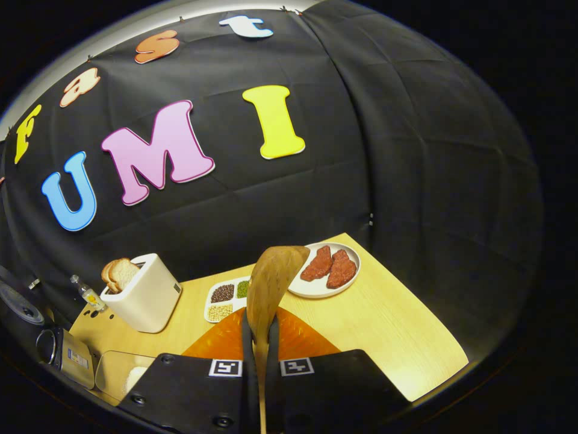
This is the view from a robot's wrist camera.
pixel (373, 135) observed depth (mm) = 653
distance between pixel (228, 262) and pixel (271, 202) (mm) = 295
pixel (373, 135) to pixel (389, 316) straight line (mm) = 689
